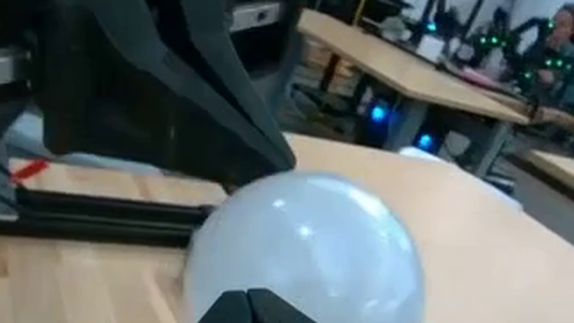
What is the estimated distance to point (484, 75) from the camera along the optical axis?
3.433 metres

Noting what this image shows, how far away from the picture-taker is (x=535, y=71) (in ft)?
11.686

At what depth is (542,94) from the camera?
349.3 cm

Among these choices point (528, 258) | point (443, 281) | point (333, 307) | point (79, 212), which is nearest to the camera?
point (333, 307)

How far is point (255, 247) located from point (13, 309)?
1.339 feet

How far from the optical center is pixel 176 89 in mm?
171

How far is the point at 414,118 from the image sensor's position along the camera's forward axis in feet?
9.312

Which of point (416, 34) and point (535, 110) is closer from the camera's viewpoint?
point (535, 110)

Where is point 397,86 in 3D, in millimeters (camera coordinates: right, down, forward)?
(456, -316, 2600)

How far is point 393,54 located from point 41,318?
3133mm

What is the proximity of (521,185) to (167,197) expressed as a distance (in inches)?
121.97

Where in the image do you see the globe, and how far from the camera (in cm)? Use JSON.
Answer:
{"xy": [306, 261], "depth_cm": 13.8}

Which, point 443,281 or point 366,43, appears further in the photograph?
point 366,43

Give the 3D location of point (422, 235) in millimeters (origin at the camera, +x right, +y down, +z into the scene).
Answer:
(216, 122, 978)

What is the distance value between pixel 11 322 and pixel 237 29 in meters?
0.348

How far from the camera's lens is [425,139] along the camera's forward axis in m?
3.108

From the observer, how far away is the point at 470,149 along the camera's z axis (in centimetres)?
335.9

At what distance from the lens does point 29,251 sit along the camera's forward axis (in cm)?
54.7
